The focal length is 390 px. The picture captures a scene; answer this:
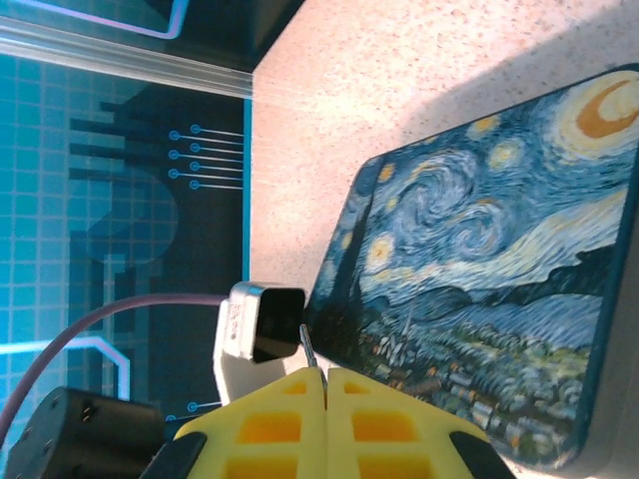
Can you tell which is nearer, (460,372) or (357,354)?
(460,372)

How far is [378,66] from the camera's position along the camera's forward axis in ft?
1.22

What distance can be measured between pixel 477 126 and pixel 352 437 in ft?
0.51

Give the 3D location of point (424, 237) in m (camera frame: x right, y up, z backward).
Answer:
(0.047, 0.003, -0.178)

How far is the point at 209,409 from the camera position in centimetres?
75.8

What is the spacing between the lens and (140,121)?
0.72 metres

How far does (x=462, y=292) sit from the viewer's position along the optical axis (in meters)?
0.15

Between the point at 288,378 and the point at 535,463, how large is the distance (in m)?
0.08

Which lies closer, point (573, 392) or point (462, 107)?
point (573, 392)

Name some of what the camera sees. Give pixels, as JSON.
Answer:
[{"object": "thin grey key", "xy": [310, 347]}]

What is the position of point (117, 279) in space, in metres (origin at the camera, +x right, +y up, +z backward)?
(-0.363, -0.065, -0.693)

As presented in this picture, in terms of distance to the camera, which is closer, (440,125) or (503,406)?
(503,406)

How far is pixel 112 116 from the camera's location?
69.7 cm

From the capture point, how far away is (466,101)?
275 mm

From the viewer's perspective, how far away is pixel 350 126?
416 mm

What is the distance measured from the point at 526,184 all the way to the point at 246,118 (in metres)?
0.74

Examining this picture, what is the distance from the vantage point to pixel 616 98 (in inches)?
4.82

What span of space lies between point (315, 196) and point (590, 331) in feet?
1.31
